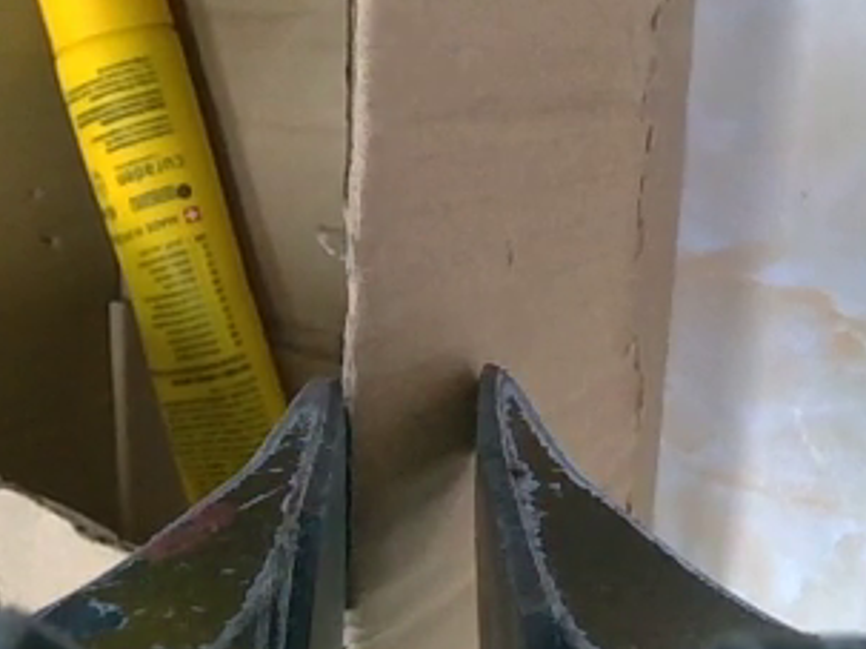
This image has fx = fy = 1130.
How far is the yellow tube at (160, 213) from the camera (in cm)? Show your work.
Physical size ≈ 2.6 cm
Opposite edges: (110, 229), (222, 195)
Size in pixels = √((222 - 110)² + (229 - 195)²) = 117 px
Depth = focal length · physical size / size in pixels = 1130 · 2.6 / 117 = 25.1 cm
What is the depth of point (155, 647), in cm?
6.8
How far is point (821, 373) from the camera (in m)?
0.203
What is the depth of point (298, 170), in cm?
25.8
